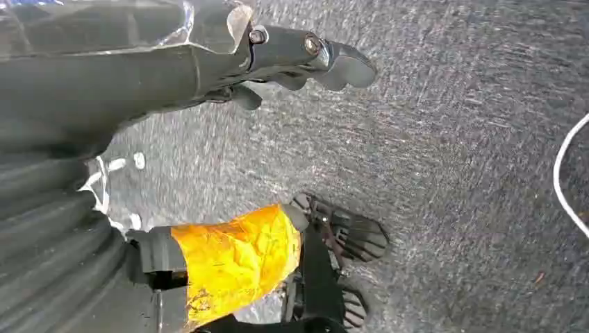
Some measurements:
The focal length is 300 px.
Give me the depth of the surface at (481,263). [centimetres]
62.2 centimetres
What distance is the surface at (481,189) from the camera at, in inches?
23.7 inches
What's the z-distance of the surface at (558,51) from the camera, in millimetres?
522 millimetres
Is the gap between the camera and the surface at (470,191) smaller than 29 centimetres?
no
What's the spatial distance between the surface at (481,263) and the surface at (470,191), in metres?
0.156 metres
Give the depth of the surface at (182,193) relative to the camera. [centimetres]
95.2 centimetres
